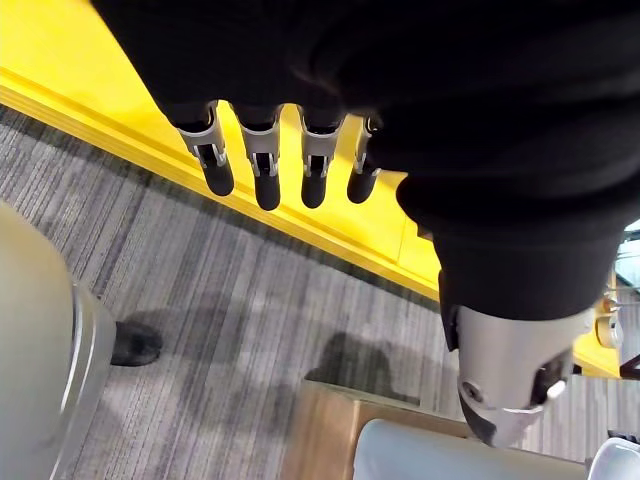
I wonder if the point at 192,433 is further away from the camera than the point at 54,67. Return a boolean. True
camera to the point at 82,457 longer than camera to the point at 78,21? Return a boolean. True
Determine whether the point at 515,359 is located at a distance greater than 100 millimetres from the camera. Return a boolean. False
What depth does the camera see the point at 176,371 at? 523 millimetres.
